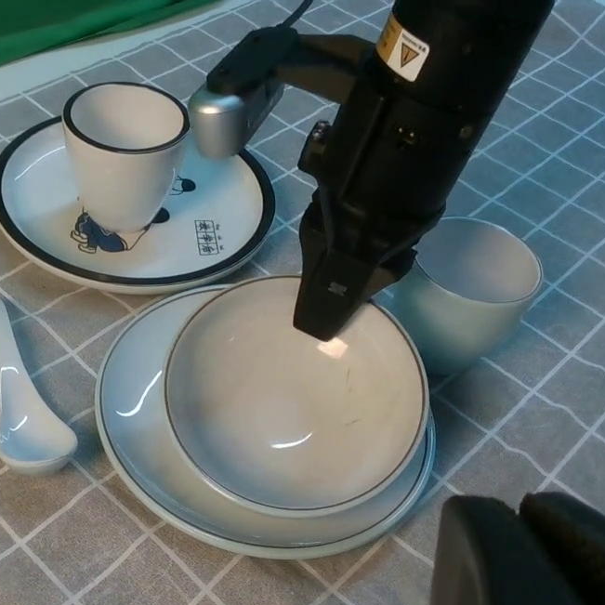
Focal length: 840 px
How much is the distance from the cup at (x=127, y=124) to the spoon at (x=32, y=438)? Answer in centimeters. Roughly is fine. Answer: 21cm.
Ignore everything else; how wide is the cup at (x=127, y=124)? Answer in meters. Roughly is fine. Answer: 0.07m.
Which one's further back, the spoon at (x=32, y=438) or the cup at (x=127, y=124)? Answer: The cup.
